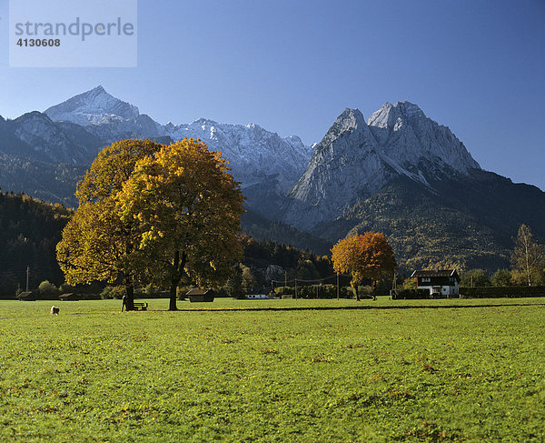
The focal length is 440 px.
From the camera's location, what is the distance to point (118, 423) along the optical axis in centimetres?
1073

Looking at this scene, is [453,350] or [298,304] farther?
[298,304]

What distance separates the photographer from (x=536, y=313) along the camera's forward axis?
40.9m

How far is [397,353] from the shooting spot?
59.0 feet

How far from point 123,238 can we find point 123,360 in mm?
36185

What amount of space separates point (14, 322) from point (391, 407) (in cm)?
3485

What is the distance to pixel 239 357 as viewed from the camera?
58.1 ft

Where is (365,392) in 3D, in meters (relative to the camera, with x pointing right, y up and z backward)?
(2.62, -4.81, -12.48)

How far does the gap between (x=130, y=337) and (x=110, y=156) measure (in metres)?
33.9

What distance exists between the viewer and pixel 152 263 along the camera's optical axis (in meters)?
47.6

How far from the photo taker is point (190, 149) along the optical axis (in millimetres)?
48719

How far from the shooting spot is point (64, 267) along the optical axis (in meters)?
51.5

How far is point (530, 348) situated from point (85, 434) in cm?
1699

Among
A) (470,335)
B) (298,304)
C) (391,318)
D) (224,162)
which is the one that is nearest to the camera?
(470,335)

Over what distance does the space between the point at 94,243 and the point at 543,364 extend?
45229 mm

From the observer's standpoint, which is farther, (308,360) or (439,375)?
(308,360)

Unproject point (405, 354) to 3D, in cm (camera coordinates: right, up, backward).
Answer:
(531, -529, -1769)

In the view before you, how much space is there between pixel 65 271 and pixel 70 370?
38.3m

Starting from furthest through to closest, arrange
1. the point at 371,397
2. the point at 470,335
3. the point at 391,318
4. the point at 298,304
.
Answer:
the point at 298,304, the point at 391,318, the point at 470,335, the point at 371,397

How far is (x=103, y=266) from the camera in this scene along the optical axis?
164 feet

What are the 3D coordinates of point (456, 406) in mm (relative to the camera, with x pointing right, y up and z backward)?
(4740, -4751, -11430)

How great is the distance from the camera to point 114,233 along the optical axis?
171ft

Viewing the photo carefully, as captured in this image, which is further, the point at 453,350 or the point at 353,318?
the point at 353,318
